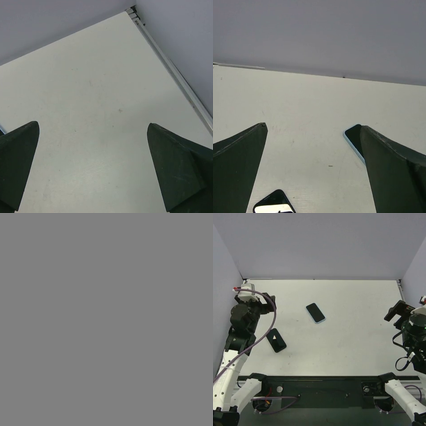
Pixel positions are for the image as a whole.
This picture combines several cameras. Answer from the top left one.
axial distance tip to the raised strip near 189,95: 26.3 cm
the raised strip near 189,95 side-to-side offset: right 26.7 cm
